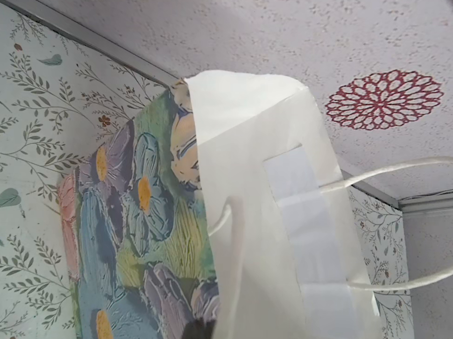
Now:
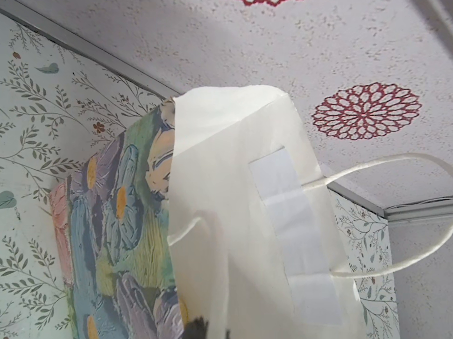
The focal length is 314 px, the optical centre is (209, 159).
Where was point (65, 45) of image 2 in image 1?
[68, 35]
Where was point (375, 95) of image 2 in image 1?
[394, 84]
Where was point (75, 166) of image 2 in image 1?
[81, 160]
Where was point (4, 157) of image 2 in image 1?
[7, 153]
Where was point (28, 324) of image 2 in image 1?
[35, 323]
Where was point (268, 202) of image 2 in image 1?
[282, 202]
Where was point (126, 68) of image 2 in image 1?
[132, 58]
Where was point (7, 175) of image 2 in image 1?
[10, 171]
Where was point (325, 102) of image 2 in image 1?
[339, 91]
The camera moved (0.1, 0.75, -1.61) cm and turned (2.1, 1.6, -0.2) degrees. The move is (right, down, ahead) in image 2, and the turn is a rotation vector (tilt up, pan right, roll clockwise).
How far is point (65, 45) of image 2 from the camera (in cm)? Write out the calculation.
In image 1: (68, 35)
Lens distortion: small, but non-square pixels can throw off triangulation
Estimated depth ≈ 42.9 cm
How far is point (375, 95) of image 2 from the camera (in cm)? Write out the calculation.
In image 1: (394, 84)
Lens distortion: small
Without the rotation = (394, 84) rotated by (-2.1, -1.6, 0.2) degrees = (381, 98)
Disparity in x = 381 − 375 = 6 px, too small to triangulate
Estimated depth ≈ 50.8 cm
